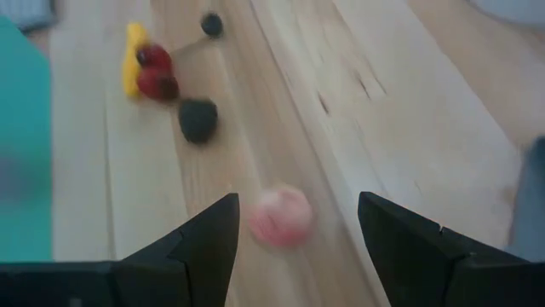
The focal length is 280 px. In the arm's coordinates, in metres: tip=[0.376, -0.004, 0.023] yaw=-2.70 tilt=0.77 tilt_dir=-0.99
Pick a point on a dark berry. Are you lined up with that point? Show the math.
Dark berry: pixel (197, 118)
Where the gripper would land if lowered straight down: (301, 211)
Error right in the image: about -0.056 m
Error up in the image: about 0.054 m
Image right, in the arm's axes = (cos(yaw), sin(yaw)) = (cos(-2.70), sin(-2.70)) = (-0.904, -0.427)
Image up, in the arm's axes = (-sin(yaw), cos(yaw)) = (0.427, -0.904)
Move = error right * image right + error up * image up = -0.056 * (-0.904, -0.427) + 0.054 * (0.427, -0.904) = (0.074, -0.025) m
New position = tip + move = (0.376, -0.004) + (0.074, -0.025) = (0.450, -0.029) m
Distance to move = sqrt(0.074^2 + (-0.025)^2) = 0.078 m
Lined up (within 0.02 m)? 0.078 >= 0.02, so no
